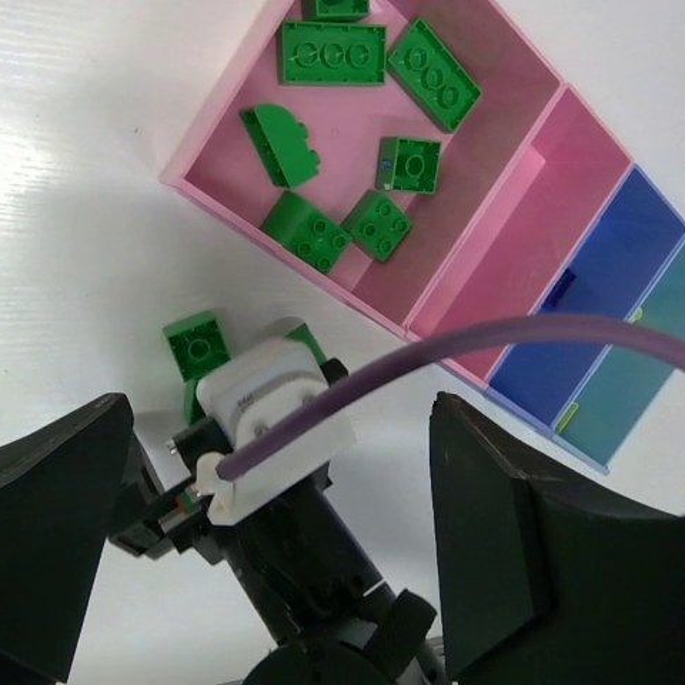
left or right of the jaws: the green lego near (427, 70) From what I can see, right.
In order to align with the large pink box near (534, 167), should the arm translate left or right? Right, as far as I can tell.
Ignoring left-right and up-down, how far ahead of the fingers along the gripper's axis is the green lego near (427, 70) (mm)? Around 263 mm forward.
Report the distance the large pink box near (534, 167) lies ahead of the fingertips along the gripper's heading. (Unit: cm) 27.2 cm more.
